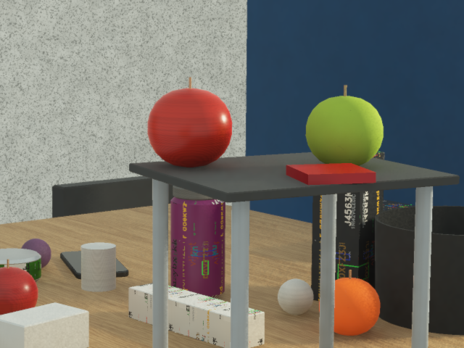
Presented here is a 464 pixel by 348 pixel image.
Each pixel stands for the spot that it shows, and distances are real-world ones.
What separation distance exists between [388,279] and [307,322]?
0.352ft

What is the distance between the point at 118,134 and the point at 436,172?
398.2cm

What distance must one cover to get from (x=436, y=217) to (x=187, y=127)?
58.5 centimetres

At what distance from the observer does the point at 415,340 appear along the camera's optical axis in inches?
43.91

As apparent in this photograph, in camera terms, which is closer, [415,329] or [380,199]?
[415,329]

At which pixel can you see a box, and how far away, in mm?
(196, 315), 1379 mm

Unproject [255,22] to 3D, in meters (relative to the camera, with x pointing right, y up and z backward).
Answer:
(0.044, 0.284, -2.336)

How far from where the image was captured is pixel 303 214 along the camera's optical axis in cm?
227.7

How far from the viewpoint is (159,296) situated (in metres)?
1.159

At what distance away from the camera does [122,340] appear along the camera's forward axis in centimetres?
137.7

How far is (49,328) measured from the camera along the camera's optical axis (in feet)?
4.265

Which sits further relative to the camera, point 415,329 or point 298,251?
point 298,251

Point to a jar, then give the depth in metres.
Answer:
(197, 243), 1.543 metres

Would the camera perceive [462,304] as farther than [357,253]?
No

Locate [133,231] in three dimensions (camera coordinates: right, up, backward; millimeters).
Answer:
(-158, -93, -2005)

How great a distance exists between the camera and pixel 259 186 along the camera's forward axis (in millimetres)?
1020

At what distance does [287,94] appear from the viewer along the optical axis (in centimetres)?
228.3

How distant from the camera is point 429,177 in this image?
3.541 ft

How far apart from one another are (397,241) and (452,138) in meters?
0.592
